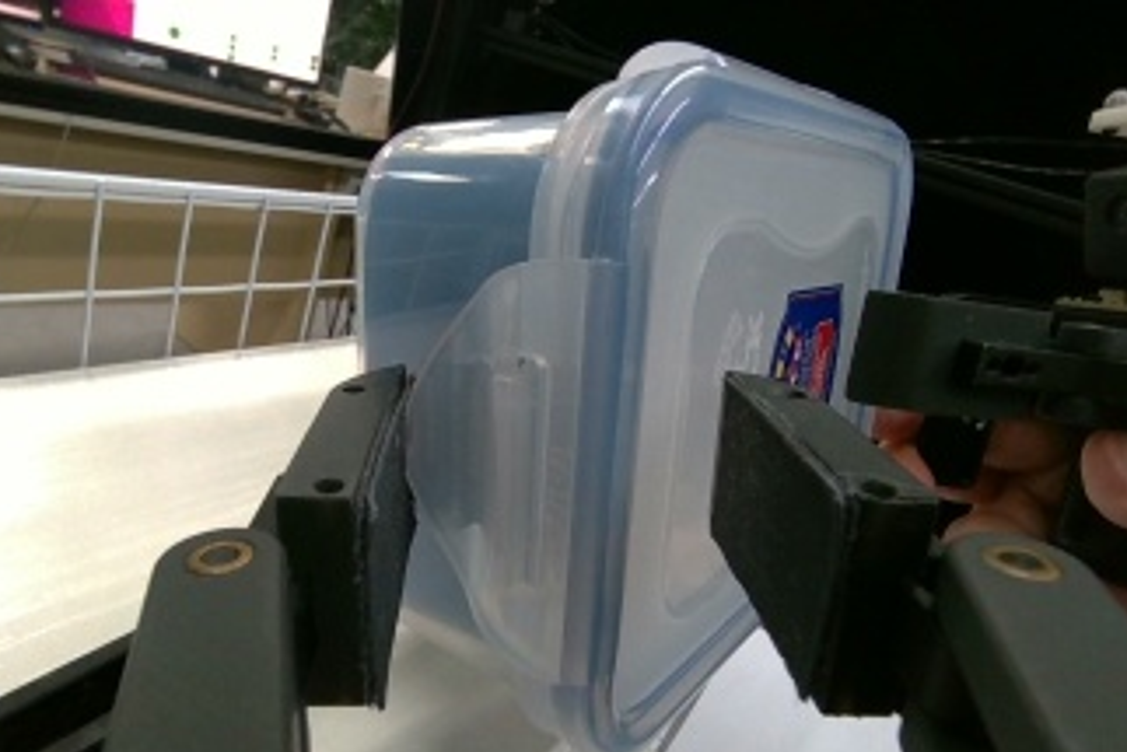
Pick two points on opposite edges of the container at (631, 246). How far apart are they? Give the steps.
Physical size ≈ 9.5 cm
Edges: (514, 683), (678, 46)
Size in the image = √((678 - 514)² + (683 - 46)²) = 658 px
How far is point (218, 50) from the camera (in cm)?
173.8
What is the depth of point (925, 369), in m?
0.144
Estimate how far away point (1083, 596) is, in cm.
6.2
